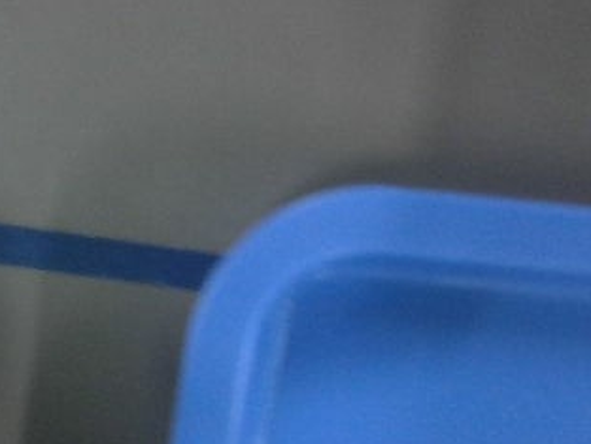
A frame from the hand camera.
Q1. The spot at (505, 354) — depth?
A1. ~22.6 cm.

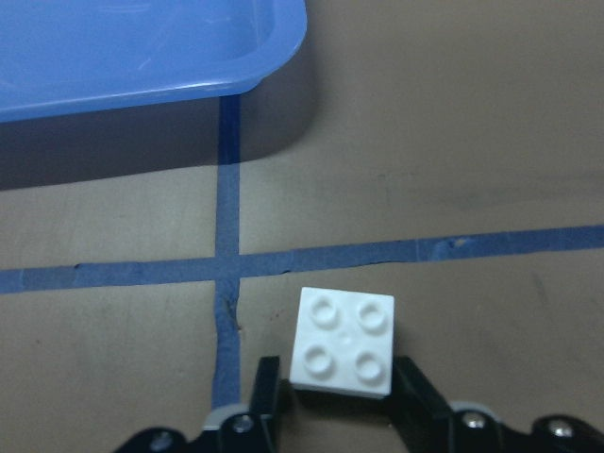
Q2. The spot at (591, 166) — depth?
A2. ~18.9 cm.

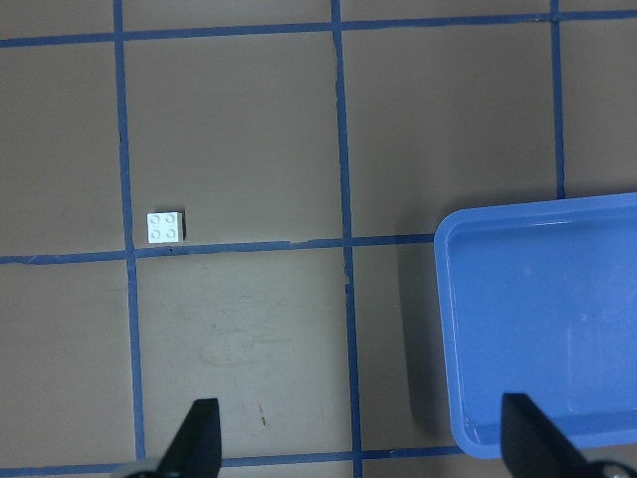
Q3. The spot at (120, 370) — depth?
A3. ~51.2 cm.

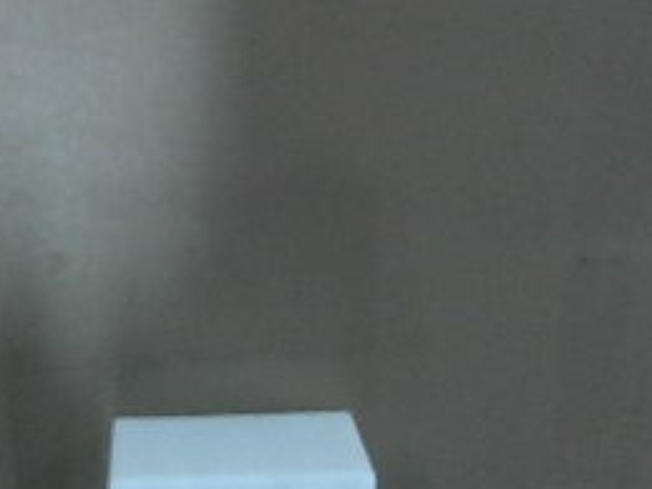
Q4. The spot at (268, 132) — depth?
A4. ~14.8 cm.

